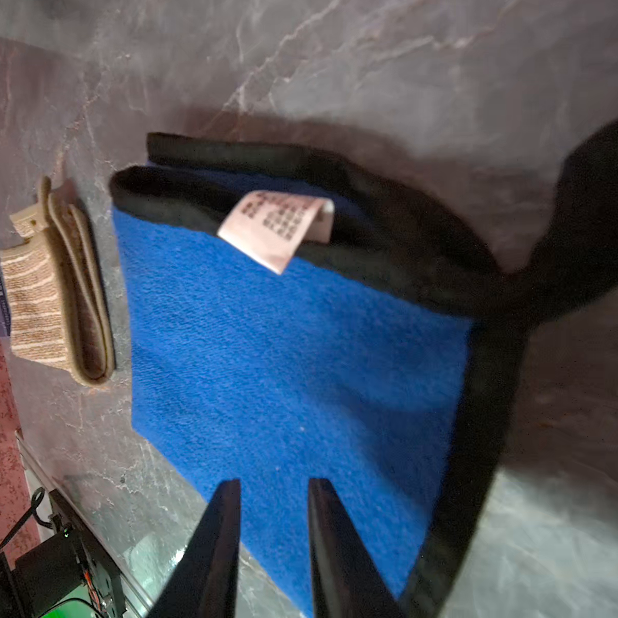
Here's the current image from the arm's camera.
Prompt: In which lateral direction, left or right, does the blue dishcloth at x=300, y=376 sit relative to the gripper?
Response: Right

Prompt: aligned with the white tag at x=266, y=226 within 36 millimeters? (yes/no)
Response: No

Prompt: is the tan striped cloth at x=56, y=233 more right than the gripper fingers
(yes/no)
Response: No

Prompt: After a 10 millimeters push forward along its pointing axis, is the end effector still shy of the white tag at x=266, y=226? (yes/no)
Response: Yes

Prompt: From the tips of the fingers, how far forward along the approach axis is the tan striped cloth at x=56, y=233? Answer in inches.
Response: 7.3 inches

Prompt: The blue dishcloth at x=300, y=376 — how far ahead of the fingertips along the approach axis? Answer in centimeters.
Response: 3.7 centimeters

